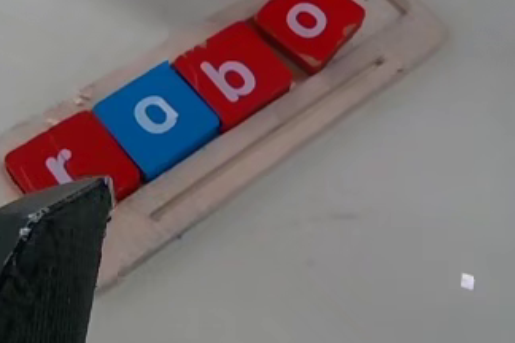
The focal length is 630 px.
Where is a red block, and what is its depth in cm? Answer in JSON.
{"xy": [232, 69], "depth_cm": 20.4}
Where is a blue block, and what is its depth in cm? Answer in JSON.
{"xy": [159, 119], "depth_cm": 19.4}
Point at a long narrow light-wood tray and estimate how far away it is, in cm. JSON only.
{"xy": [399, 34], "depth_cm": 22.9}
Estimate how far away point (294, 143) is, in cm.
20.3
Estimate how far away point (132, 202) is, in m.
0.18
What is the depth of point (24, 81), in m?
0.20
